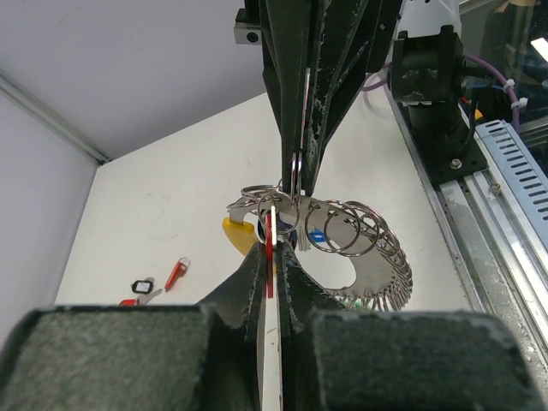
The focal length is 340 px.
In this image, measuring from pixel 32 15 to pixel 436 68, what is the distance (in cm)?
70.0

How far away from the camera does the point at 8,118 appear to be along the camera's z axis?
0.712 metres

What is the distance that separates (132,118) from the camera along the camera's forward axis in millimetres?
814

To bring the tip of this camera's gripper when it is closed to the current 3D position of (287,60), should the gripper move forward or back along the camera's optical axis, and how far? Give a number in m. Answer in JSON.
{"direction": "back", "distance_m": 0.029}

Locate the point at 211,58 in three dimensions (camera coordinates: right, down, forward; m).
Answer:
(-0.132, -0.312, 0.694)

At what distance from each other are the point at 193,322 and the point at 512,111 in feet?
1.806

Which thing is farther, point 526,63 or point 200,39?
point 200,39

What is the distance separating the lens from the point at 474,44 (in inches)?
22.25

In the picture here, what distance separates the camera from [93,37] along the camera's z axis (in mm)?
647

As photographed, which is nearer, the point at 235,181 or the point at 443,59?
the point at 443,59

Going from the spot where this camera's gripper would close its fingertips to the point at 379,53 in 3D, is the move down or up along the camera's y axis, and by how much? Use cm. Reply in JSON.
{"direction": "up", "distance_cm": 9.4}

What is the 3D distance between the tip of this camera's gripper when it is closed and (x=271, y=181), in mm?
424

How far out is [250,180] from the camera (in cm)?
59.2

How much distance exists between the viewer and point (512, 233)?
37.2 cm

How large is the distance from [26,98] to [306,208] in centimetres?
86.4

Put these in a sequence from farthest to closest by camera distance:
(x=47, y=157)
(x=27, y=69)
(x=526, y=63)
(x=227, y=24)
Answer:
(x=47, y=157) → (x=27, y=69) → (x=227, y=24) → (x=526, y=63)

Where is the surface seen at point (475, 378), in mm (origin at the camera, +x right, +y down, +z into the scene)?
(18, 15, 30)

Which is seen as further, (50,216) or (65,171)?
(65,171)

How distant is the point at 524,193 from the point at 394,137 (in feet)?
0.609

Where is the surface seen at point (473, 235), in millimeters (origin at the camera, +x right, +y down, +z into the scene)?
(233, 31, 390)

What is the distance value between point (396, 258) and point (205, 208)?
485mm

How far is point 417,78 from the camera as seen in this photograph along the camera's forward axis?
1.250 ft

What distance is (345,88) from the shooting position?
161mm

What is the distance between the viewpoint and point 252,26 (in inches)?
6.60

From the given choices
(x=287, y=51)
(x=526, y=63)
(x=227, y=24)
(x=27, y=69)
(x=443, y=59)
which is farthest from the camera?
(x=27, y=69)

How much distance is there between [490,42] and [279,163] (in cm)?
40.3

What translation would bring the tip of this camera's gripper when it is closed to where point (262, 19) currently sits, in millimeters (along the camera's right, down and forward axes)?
(-6, -106, 5)
